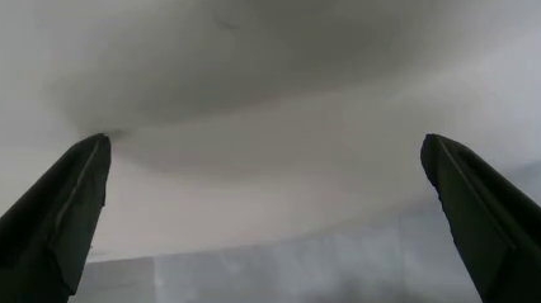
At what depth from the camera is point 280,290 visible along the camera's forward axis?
792 mm

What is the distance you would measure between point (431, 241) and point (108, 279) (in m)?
0.620

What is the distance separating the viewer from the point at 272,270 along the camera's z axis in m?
0.798

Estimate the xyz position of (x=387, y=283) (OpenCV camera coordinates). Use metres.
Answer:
(0.187, 0.213, 0.682)

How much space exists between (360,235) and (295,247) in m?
0.127

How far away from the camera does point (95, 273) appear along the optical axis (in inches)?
31.97

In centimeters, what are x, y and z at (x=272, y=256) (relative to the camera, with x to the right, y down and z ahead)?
(0.2, 20.2, 79.4)

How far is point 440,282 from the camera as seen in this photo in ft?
2.101

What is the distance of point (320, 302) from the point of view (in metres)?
0.747

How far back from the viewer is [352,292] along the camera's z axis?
2.341ft

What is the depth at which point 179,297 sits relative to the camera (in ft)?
2.967

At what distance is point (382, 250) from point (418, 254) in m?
0.054

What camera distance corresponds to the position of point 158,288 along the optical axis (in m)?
0.925

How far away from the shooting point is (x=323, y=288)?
0.743 metres

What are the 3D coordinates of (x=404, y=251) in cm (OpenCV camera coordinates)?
(20.8, 15.8, 66.6)
